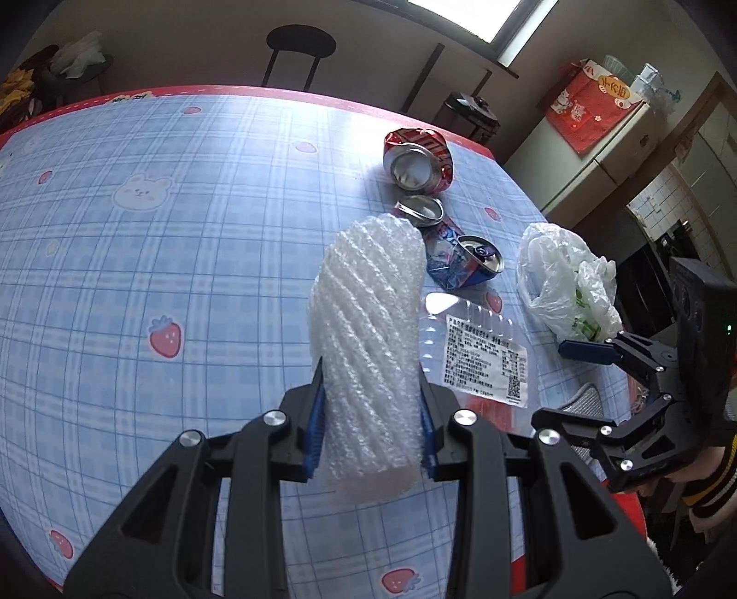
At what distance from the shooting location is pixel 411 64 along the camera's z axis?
3.190ft

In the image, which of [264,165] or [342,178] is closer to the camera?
[264,165]

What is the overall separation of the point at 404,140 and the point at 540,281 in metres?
0.243

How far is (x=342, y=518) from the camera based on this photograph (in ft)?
0.451

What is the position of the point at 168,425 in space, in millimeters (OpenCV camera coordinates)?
(-121, 78, 127)

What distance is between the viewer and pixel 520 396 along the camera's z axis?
6.84 inches

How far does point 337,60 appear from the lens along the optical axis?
890mm

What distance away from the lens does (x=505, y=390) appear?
17.1cm

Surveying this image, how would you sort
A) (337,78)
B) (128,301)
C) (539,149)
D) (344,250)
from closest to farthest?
(344,250)
(128,301)
(337,78)
(539,149)

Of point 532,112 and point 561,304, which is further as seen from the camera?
point 532,112

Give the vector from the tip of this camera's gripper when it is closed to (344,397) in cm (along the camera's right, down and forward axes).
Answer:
(-0.7, -0.4, -4.9)

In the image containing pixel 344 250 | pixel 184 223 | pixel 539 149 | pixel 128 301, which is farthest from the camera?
pixel 539 149

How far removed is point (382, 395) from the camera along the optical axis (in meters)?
0.079

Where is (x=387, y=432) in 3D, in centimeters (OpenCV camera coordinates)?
(0.5, 3.9, 7.4)

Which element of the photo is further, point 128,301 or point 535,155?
point 535,155

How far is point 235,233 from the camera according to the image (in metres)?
0.208

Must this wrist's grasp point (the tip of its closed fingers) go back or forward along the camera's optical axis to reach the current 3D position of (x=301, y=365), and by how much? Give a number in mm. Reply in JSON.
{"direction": "forward", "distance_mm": 49}

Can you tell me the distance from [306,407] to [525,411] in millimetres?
168

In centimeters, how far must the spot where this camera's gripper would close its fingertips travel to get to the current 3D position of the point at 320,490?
9.1

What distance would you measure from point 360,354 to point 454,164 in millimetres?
419

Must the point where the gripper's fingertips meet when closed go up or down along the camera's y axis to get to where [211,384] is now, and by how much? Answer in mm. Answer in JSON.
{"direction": "down", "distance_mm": 20}

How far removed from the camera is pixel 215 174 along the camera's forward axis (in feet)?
0.750

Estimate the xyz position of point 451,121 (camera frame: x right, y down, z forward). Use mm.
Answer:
(352, -742, 1010)

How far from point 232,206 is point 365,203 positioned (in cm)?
13.1

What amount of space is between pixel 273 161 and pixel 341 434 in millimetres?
277

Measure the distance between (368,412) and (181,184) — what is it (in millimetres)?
259

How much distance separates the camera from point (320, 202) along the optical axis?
257 millimetres
